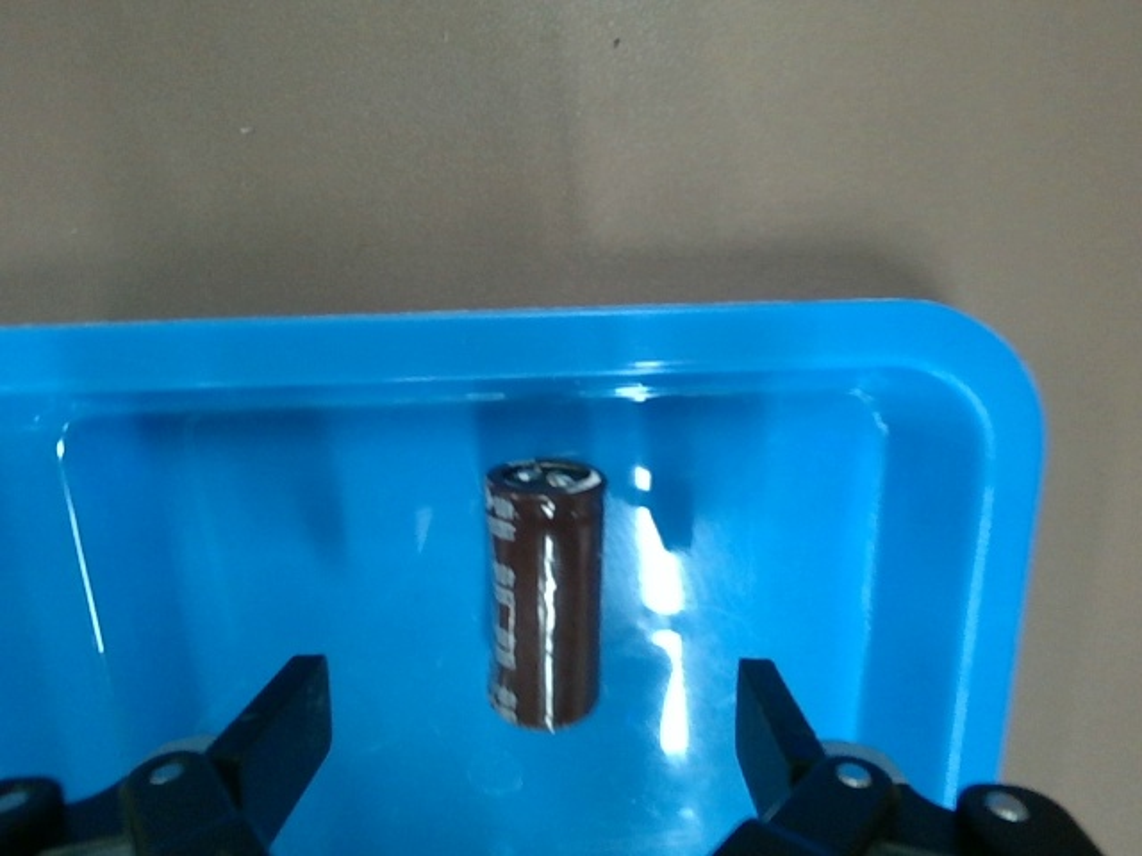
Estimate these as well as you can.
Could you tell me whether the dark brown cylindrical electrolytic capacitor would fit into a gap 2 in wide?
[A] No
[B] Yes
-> [B] Yes
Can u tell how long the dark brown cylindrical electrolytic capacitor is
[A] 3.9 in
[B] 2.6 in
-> [B] 2.6 in
